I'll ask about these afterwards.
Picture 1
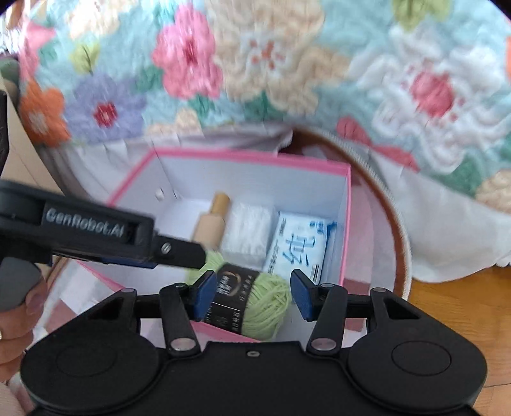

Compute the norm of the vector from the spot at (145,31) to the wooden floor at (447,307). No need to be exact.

606 mm.

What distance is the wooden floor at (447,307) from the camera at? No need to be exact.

238 mm.

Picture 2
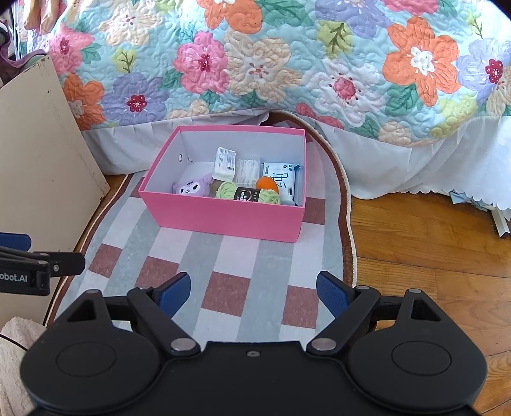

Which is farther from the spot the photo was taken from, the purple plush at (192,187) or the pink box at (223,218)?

The purple plush.

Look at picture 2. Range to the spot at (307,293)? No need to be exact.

373 mm.

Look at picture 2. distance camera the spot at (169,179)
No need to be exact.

485 mm.

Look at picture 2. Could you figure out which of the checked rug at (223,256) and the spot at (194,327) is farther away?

The checked rug at (223,256).

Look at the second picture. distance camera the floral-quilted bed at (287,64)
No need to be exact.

339 mm.

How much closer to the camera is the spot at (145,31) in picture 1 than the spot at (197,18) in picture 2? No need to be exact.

91 mm.

